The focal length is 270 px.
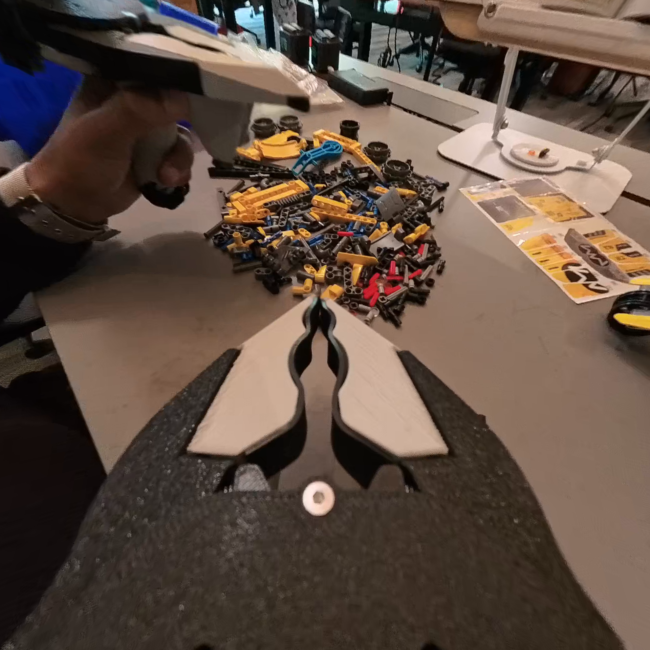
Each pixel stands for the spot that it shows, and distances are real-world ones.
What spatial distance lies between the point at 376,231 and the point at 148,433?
255 mm

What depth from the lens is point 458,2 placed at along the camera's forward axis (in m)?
0.29

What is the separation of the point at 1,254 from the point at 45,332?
44.82 inches

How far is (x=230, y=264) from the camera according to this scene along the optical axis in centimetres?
25.1

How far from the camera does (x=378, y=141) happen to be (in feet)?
1.36

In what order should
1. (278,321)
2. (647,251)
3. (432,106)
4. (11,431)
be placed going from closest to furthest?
(278,321)
(11,431)
(647,251)
(432,106)

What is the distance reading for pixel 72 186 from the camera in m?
0.20

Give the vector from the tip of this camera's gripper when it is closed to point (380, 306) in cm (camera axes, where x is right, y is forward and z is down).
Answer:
(4.6, 7.2, -0.1)

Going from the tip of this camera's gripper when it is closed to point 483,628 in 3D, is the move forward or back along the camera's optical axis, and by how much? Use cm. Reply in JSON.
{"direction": "back", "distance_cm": 11.5}

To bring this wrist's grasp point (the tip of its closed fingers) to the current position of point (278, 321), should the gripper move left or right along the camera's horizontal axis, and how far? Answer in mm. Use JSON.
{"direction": "left", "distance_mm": 19}

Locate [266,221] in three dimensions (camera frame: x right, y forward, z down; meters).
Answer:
(-0.061, 0.285, -0.108)

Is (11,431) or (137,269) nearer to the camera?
(11,431)

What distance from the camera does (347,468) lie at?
80 mm

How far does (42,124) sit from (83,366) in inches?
13.51

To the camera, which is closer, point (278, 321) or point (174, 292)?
point (278, 321)

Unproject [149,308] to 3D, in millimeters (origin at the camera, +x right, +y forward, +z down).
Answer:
(-142, 220, -14)

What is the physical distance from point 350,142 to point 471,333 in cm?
33.1

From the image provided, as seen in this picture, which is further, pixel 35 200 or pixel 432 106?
pixel 432 106

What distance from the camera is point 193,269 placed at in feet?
0.81

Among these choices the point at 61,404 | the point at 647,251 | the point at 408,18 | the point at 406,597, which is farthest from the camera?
the point at 408,18

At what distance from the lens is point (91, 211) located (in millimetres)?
217

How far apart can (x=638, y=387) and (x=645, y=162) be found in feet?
1.41

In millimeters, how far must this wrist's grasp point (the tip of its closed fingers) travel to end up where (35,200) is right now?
225

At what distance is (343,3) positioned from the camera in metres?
1.77

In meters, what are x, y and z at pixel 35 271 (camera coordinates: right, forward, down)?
(-0.238, 0.224, -0.044)

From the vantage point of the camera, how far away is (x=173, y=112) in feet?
0.57

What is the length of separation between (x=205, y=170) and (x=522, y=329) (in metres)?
0.39
